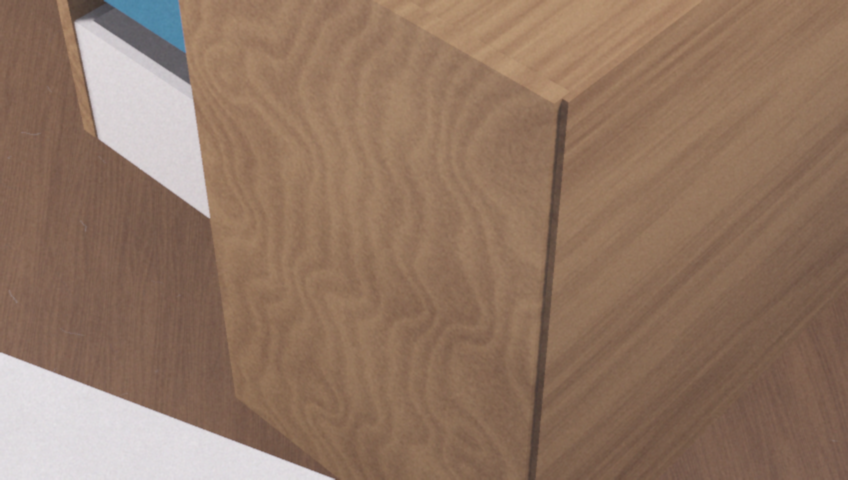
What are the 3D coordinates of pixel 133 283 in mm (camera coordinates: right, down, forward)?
(-214, 32, 1114)

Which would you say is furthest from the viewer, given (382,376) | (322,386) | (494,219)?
(322,386)

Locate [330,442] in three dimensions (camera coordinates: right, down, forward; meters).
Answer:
(-0.060, 0.130, 0.970)

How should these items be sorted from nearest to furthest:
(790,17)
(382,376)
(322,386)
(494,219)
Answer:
(494,219), (790,17), (382,376), (322,386)

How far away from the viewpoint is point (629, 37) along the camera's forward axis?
2.166 ft

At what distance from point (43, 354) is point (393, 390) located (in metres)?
0.318

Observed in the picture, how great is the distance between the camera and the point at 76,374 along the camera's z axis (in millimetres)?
1054

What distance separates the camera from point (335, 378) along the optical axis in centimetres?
91.5

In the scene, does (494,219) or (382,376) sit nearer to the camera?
(494,219)

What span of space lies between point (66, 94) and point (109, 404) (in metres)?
0.579

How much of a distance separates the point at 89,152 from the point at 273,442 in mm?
332

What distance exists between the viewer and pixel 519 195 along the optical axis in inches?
26.80

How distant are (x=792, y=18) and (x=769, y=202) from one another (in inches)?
5.79

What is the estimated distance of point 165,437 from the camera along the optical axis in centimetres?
72.6

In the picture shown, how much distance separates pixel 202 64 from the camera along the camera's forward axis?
0.819 meters

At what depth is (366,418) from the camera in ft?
3.001

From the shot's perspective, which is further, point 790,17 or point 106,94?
point 106,94

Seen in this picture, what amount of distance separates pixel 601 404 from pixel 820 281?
0.917 feet

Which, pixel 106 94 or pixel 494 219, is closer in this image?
pixel 494 219

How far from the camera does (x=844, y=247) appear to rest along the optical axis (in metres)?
1.052

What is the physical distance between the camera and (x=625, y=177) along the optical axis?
712 millimetres

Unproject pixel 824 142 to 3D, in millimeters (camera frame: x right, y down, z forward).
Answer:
(239, -58, 906)

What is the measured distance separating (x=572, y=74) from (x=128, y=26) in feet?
1.368
